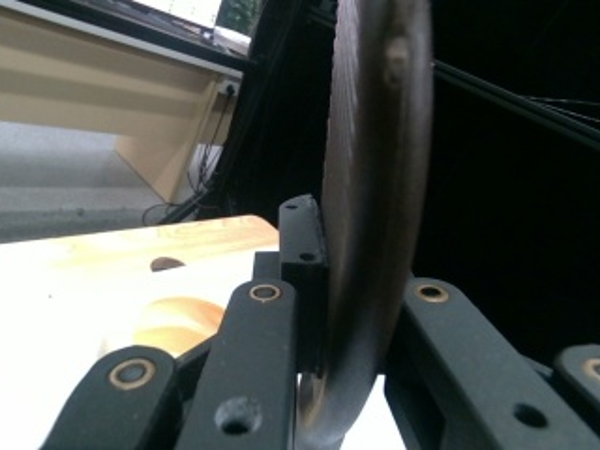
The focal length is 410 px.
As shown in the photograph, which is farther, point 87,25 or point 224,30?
point 224,30

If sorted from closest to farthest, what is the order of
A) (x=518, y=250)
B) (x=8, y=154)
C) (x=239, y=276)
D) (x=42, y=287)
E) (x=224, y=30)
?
(x=42, y=287)
(x=239, y=276)
(x=518, y=250)
(x=8, y=154)
(x=224, y=30)

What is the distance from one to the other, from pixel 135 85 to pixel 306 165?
0.722 metres

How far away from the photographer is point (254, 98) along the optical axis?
1469 mm

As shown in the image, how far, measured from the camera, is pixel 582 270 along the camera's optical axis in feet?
3.474

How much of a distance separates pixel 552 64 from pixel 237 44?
1367 mm

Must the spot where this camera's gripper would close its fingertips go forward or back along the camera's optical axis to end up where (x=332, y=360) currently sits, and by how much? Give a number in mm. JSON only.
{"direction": "back", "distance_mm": 40}

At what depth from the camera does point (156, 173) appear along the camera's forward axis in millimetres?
1962

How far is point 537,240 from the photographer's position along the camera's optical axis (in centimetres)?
110.6

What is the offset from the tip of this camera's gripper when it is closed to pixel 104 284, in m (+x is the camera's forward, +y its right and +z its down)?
(0.270, -0.194, 0.050)

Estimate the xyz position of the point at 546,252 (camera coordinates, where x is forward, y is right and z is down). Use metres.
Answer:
(1.097, 0.648, 0.072)

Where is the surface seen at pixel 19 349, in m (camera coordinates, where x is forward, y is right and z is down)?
(0.285, -0.204, 0.091)

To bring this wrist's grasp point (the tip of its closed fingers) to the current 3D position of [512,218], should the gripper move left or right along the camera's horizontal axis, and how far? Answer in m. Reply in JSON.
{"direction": "right", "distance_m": 0.572}

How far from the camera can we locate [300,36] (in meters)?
1.410

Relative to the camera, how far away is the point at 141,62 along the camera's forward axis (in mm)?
1479

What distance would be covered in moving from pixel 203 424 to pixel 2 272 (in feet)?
1.321

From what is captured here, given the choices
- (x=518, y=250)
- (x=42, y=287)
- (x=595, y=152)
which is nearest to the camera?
(x=42, y=287)

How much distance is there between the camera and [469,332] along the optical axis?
66 millimetres

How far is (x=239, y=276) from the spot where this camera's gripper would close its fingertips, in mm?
389

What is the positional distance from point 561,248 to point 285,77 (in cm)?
101.3

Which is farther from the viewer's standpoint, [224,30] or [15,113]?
[224,30]

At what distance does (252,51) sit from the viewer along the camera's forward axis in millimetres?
1432

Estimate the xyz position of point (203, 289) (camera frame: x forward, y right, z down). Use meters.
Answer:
(0.440, -0.106, 0.070)

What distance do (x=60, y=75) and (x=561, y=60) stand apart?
1478 millimetres

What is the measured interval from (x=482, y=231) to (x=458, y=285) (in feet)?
0.584

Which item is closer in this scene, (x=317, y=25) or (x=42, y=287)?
(x=42, y=287)

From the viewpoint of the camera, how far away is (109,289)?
37.8cm
